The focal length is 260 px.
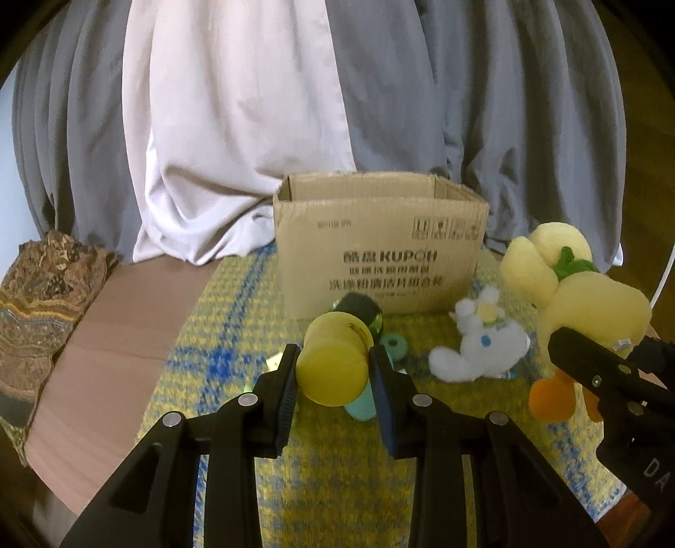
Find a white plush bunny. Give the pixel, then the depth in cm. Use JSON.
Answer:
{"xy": [477, 346], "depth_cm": 22.0}

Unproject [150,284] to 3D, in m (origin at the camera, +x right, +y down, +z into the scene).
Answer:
(-0.358, -0.003, 0.414)

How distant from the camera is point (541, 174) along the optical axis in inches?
15.29

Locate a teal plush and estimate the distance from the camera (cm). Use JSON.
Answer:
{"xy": [395, 346], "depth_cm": 27.6}

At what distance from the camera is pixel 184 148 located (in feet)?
1.069

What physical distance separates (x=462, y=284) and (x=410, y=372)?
131 mm

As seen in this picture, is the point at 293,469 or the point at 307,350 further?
the point at 293,469

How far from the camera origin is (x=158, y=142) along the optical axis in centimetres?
30.3

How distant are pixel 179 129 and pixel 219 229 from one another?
203 mm

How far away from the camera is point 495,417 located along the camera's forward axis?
62 millimetres

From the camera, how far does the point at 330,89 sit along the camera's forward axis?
40.8 cm

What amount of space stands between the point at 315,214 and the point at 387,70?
0.345 m

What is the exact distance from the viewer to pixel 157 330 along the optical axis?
31.4cm

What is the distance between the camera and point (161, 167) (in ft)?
1.078

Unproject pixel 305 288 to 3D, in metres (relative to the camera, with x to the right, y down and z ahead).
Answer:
(-0.033, 0.002, 0.289)

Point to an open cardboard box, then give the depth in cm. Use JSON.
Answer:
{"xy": [380, 249], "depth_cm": 26.4}

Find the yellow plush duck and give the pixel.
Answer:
[587,295]

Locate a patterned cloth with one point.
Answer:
[38, 295]

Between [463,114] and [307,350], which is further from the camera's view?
[463,114]

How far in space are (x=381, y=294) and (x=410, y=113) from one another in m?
0.339

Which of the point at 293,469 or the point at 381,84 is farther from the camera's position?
the point at 381,84

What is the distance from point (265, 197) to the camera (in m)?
0.497

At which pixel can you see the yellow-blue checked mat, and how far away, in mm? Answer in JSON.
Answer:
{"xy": [338, 472], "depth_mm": 174}
